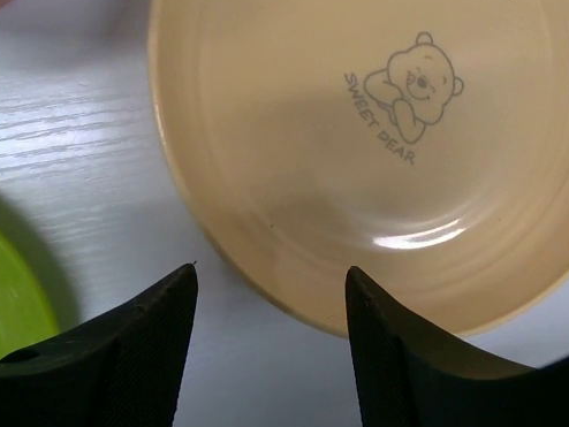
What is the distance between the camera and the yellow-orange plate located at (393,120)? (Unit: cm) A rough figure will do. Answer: 18 cm
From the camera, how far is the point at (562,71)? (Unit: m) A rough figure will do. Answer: 0.20 m
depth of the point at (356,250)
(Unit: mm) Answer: 187 mm
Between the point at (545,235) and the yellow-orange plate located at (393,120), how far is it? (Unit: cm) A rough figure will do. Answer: 9 cm
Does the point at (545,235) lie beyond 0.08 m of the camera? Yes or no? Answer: yes
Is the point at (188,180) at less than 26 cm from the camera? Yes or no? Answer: yes
